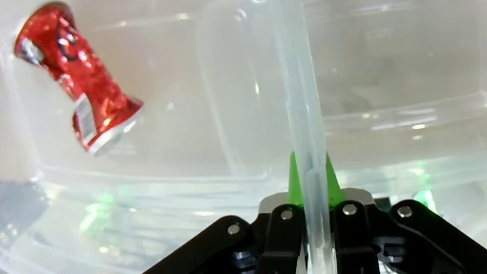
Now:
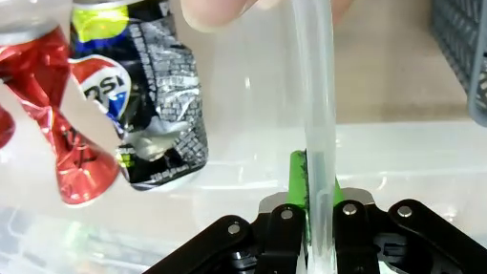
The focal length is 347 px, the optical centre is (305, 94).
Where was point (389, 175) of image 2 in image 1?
out of view
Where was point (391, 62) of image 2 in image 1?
out of view
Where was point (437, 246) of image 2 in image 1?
on the gripper
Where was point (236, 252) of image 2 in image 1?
on the gripper
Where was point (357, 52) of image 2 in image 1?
out of view
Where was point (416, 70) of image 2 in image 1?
out of view
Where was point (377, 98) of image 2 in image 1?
out of view
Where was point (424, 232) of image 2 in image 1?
on the gripper
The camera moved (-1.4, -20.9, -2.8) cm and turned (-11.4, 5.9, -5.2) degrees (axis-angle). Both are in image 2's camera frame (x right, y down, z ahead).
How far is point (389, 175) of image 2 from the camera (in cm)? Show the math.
Same point in image 1: out of view, so can't triangulate
Depth by eye ≈ 26.6 cm
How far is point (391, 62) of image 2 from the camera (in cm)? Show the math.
Same point in image 1: out of view, so can't triangulate
Depth by eye ≈ 32.2 cm
